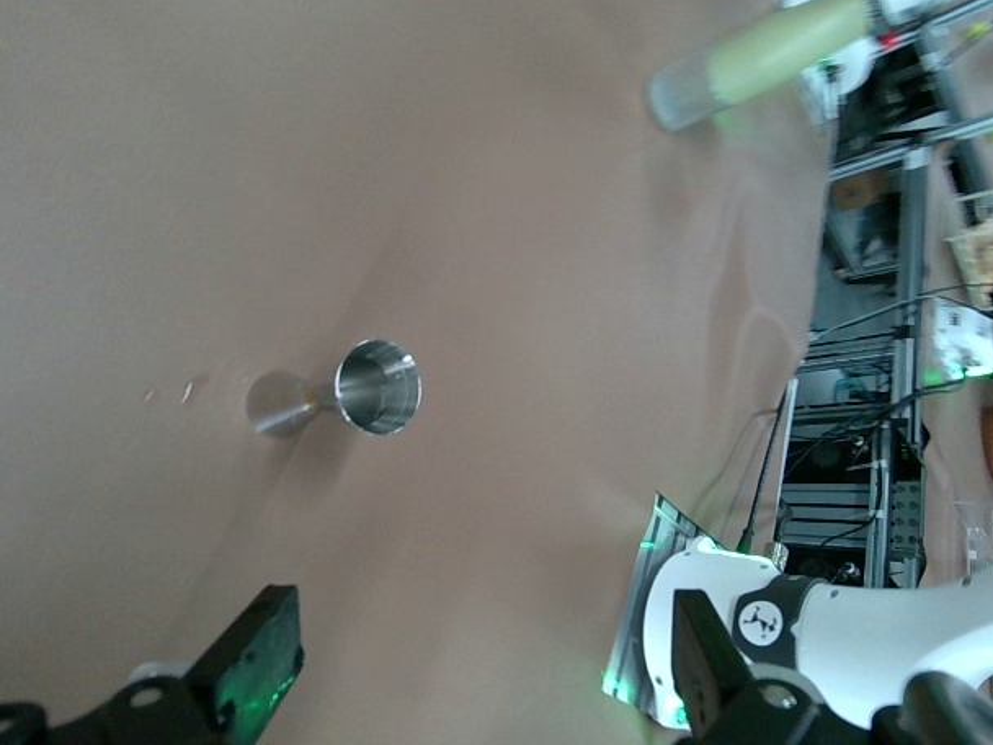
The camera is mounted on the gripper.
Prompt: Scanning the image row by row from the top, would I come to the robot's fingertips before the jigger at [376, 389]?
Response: No

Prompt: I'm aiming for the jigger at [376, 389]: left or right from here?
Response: Left

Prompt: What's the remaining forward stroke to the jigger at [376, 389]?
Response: Approximately 16.5 centimetres

